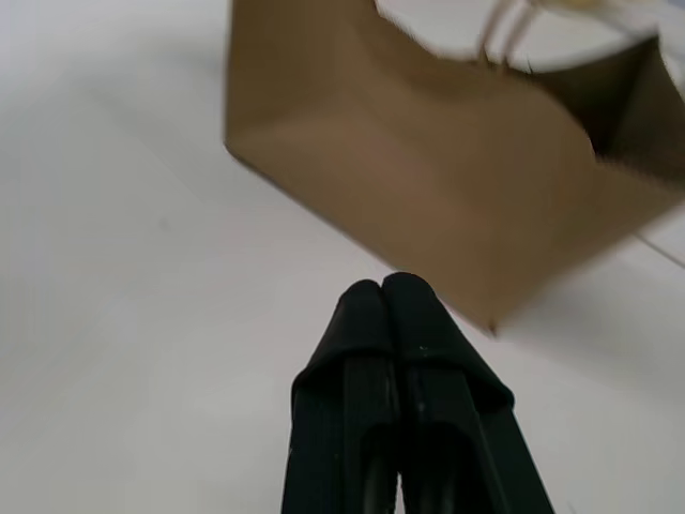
- 3D dist the spot at (302, 393) to the spot at (230, 178): 23 cm
- range to the spot at (230, 178): 27 cm
- camera-to-spot at (279, 178) distance: 27 cm
- distant one of the spot at (171, 229), the spot at (302, 393): the spot at (171, 229)
